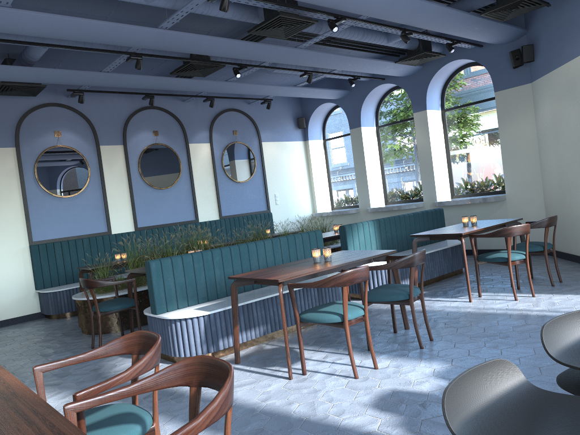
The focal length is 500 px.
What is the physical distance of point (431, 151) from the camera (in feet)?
30.2

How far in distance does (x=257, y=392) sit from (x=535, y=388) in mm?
2582

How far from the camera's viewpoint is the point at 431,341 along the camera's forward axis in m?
4.26

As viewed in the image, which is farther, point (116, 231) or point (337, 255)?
point (116, 231)

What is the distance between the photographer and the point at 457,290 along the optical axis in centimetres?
613

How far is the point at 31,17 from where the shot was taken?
4923 millimetres

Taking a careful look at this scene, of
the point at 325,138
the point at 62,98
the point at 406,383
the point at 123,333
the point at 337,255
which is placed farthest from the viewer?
the point at 325,138

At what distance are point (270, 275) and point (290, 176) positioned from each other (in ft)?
24.4

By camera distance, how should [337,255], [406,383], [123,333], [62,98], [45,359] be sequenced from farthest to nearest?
[62,98], [123,333], [45,359], [337,255], [406,383]

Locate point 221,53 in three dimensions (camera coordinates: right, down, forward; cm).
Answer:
(-90, -217, 663)

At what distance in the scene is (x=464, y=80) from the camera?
29.8 ft

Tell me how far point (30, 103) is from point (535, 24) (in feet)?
25.5

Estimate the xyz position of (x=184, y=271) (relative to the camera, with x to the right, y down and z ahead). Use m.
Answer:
(-1.01, 0.51, 4.78)

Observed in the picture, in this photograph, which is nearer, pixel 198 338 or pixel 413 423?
pixel 413 423

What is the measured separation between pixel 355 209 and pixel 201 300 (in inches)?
246

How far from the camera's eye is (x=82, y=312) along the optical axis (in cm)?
620

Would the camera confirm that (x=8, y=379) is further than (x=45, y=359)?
No

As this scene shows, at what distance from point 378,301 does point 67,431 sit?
305cm

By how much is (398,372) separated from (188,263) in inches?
87.3

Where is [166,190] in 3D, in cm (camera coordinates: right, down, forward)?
(-230, -50, 935)

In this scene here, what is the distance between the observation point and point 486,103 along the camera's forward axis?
28.9 ft

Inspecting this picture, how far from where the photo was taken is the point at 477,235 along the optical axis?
5.49 m

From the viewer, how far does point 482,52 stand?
8.26 meters
